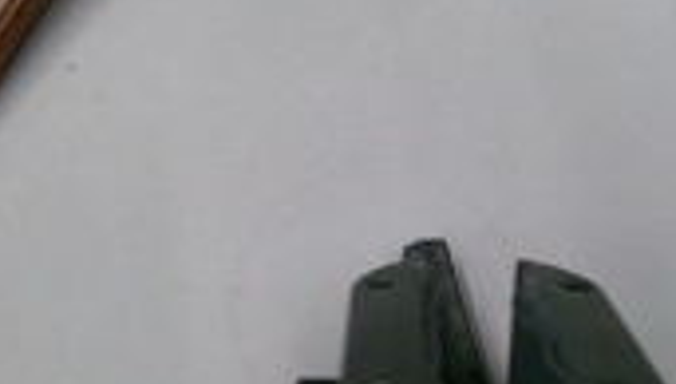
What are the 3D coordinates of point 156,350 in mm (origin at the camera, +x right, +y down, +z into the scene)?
(-24, 21, 113)

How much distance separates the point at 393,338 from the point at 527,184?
51 millimetres

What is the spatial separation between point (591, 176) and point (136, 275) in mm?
66

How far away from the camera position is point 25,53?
136 mm

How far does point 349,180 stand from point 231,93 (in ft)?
0.076

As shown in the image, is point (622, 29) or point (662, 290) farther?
point (622, 29)

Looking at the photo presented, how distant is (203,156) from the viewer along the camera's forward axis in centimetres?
12.7

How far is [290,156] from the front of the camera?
0.127m

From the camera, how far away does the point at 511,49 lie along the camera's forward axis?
135 mm

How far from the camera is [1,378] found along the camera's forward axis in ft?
0.365

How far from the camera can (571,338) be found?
77mm

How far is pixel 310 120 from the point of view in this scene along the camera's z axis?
130mm

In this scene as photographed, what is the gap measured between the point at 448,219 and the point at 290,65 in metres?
0.035

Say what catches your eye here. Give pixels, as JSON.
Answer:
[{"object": "thin black chopstick", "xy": [456, 370]}]

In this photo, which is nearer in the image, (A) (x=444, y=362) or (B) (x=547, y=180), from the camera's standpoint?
(A) (x=444, y=362)

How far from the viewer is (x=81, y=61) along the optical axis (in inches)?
5.33

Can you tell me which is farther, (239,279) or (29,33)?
(29,33)

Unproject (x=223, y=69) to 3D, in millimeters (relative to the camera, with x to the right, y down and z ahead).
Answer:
(-17, -18, 134)
